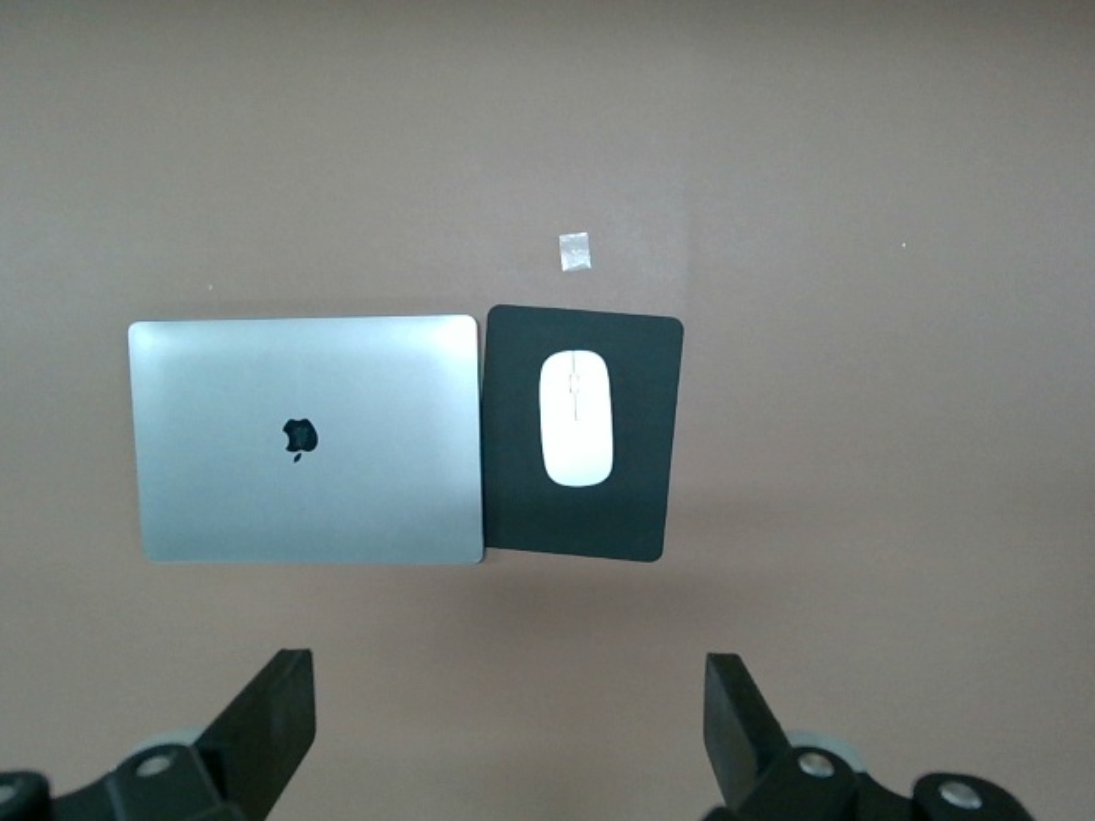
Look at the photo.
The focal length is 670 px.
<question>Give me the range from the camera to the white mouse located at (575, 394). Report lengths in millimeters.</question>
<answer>Roughly 551 mm from the viewpoint.</answer>
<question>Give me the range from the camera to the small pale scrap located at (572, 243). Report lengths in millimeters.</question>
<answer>Roughly 542 mm from the viewpoint.</answer>
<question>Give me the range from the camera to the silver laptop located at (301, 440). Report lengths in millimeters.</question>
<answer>Roughly 560 mm from the viewpoint.</answer>
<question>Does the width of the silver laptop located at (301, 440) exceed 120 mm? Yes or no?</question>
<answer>yes</answer>
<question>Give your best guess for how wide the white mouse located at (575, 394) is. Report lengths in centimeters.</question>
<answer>Best guess: 5.8 cm.</answer>
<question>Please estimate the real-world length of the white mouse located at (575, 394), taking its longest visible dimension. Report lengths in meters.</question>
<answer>0.113 m end to end.</answer>
